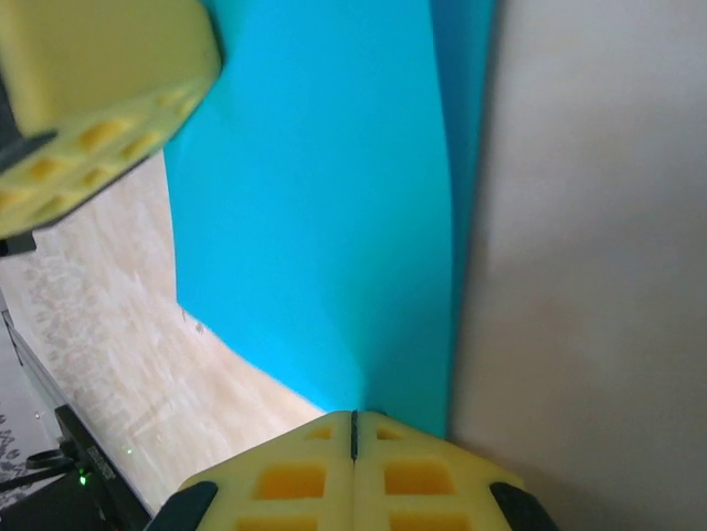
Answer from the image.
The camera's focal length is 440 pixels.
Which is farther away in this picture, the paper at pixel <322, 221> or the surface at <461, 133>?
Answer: The paper at pixel <322, 221>
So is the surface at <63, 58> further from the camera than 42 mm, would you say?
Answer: Yes
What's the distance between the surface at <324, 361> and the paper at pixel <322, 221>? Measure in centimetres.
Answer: About 3.3 cm
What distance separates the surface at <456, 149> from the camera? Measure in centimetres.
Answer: About 6.1 cm
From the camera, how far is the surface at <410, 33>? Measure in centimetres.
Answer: About 6.0 cm
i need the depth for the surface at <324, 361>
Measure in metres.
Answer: About 0.098 m
